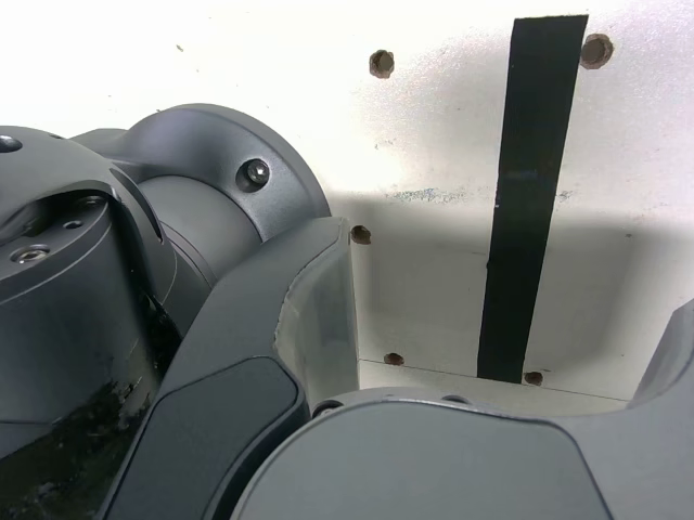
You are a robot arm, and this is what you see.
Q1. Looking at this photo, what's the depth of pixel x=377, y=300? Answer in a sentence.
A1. The camera sees pixel x=377, y=300 at a depth of 7.7 inches.

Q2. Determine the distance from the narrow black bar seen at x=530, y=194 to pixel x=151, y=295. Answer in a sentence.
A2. The straight-line distance between the narrow black bar seen at x=530, y=194 and pixel x=151, y=295 is 5.1 inches.

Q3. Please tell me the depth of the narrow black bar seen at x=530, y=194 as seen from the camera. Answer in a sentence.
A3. The range from the camera to the narrow black bar seen at x=530, y=194 is 5.9 inches.

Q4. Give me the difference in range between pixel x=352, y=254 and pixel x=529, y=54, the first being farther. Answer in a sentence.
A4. The difference in camera distance, pixel x=352, y=254 minus pixel x=529, y=54, is 2.2 inches.

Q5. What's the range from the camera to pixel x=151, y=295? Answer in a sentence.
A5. The image puts pixel x=151, y=295 at a depth of 4.4 inches.

